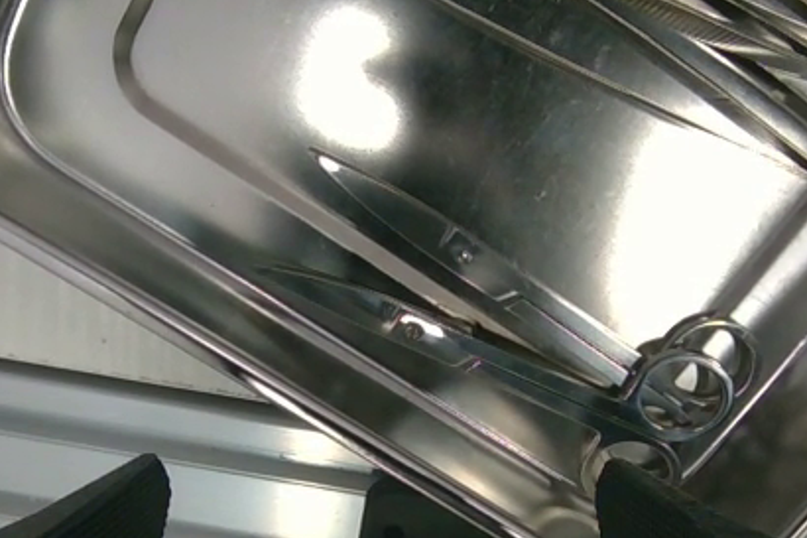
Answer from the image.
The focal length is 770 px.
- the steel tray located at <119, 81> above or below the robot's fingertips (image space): Above
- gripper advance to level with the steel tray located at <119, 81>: 10 centimeters
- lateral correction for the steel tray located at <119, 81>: Left
